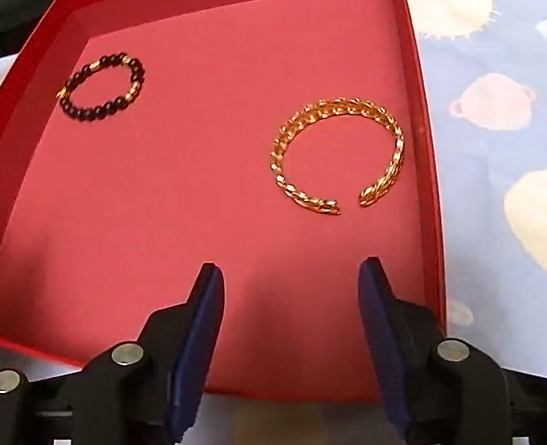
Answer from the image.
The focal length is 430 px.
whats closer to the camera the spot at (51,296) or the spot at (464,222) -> the spot at (464,222)
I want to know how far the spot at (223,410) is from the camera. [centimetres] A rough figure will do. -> 15 centimetres
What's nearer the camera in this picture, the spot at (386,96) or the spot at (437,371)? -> the spot at (437,371)
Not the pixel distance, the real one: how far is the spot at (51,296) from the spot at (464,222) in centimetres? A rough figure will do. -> 20 centimetres
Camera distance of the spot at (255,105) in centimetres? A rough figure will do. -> 21 centimetres
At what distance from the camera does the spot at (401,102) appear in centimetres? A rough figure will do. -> 19 centimetres
